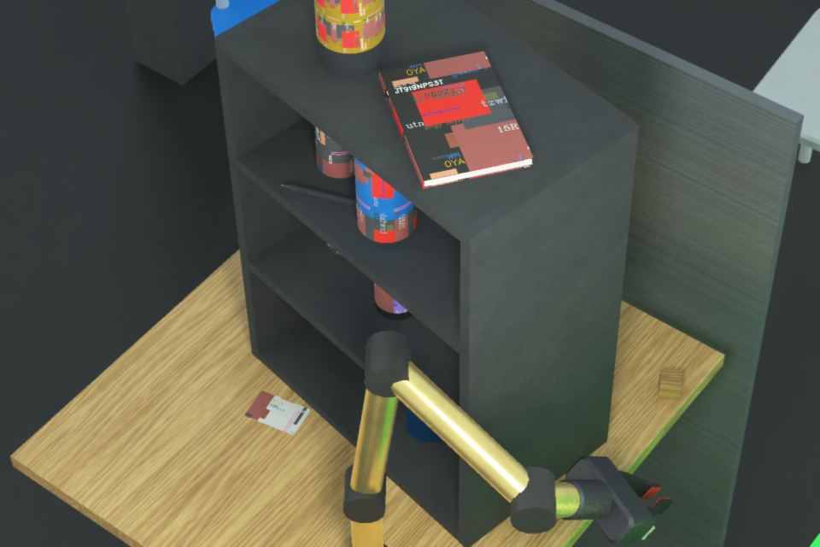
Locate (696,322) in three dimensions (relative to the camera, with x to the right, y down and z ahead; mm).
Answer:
(466, 80, 3113)

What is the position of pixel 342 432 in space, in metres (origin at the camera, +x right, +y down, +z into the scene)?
(-0.102, 0.238, 2.864)

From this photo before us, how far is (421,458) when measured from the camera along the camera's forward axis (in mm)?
2817

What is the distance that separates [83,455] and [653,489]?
86.8 cm

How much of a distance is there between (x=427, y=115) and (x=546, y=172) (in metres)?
0.169

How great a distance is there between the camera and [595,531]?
12.164 ft

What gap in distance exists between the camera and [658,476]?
3455 millimetres

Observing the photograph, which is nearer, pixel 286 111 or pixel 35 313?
pixel 286 111

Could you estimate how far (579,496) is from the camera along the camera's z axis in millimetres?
2374

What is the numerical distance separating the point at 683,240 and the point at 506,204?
78.4 centimetres

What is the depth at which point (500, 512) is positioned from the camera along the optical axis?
8.975 ft

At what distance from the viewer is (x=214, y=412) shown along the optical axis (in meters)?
2.903

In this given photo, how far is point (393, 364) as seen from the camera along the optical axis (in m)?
2.323

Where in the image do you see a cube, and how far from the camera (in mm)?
[670,385], 2883 mm

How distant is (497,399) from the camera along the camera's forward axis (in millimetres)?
2531

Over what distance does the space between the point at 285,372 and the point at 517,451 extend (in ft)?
1.456

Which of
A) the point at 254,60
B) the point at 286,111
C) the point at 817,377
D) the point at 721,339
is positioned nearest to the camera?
the point at 254,60

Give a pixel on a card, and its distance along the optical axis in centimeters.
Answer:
(278, 412), 290.0 centimeters

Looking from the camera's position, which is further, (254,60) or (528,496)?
(254,60)
